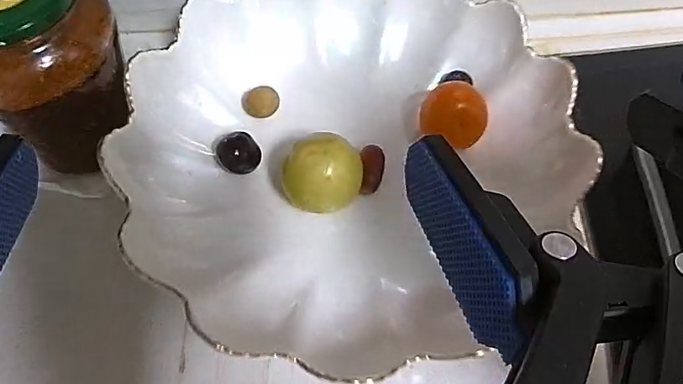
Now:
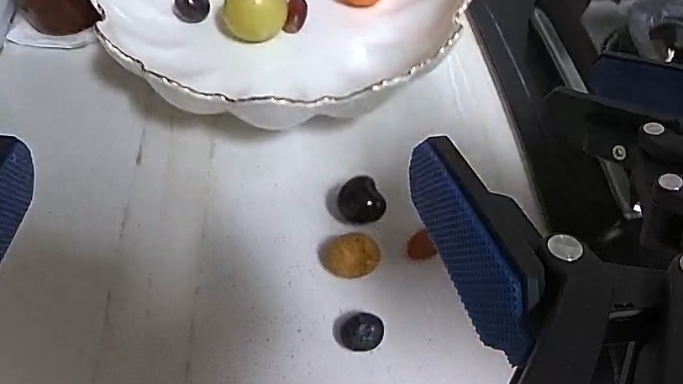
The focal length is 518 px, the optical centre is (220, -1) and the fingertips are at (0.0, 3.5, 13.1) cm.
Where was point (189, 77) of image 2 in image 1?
[237, 270]
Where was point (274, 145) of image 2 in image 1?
[344, 381]
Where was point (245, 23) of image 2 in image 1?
[309, 194]
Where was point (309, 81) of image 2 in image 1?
[388, 269]
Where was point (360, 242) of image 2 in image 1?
out of view
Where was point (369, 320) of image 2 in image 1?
out of view
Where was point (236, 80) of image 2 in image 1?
[297, 270]
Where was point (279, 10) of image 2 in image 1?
[352, 175]
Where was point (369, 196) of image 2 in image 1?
out of view
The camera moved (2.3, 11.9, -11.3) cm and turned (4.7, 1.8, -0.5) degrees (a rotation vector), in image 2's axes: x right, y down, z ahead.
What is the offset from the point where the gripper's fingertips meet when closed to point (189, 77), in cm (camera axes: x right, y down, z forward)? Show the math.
In image 1: (237, 270)
Lens distortion: too large to triangulate
Estimated depth ≈ 36.5 cm
Right of the camera = (x - centre x) * depth / focal length = (189 - 220) * 36.5 / 518 = -2.2 cm
Down from the camera = (y - centre y) * depth / focal length = (77 - (-1)) * 36.5 / 518 = 5.5 cm
From the fingertips = (right, down, depth) - fingertips = (-2.2, 5.5, 36.5) - (0.0, 3.5, 13.1) = (-2.2, 2.0, 23.4) cm
Between the fingers? no
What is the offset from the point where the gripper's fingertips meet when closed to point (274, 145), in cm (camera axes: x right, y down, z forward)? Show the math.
In image 1: (344, 381)
Lens distortion: too large to triangulate
Estimated depth ≈ 32.9 cm
Right of the camera ≈ 3.5 cm
Down from the camera ≈ 9.6 cm
From the fingertips = (right, down, depth) - fingertips = (3.5, 9.6, 32.9) - (0.0, 3.5, 13.1) = (3.5, 6.1, 19.8) cm
Between the fingers? no
